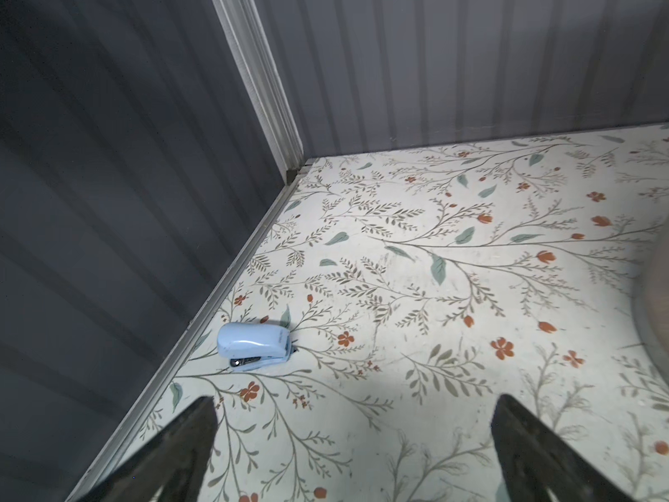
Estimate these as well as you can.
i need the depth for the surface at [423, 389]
about 8.1 inches
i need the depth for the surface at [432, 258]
about 11.5 inches
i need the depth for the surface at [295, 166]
about 23.3 inches
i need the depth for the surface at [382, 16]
about 15.9 inches
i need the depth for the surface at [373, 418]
about 8.0 inches
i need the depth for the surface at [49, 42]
about 10.5 inches
